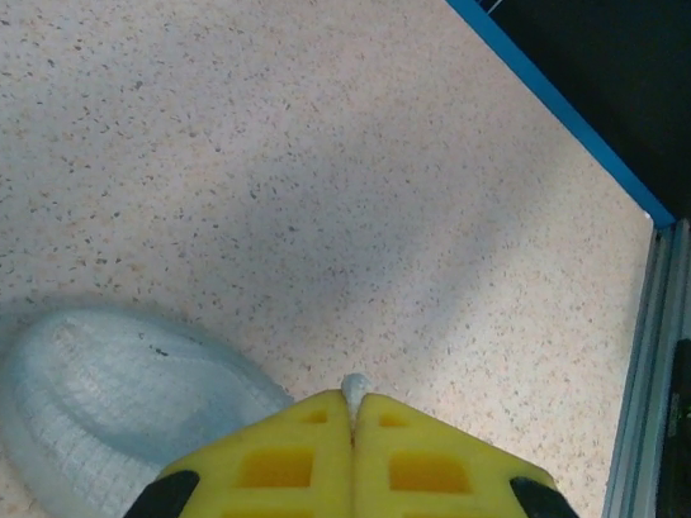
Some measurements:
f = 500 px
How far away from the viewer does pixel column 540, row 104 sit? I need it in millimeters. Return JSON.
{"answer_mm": 563}
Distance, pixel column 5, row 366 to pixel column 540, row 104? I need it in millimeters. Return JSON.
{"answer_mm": 561}
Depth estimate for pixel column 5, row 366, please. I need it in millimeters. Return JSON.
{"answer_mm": 190}
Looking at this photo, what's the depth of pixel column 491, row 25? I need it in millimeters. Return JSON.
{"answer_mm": 610}
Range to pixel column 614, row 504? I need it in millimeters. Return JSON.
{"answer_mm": 357}
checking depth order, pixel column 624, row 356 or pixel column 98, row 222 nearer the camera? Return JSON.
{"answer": "pixel column 98, row 222"}
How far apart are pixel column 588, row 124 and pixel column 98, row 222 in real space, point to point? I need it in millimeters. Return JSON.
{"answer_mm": 600}
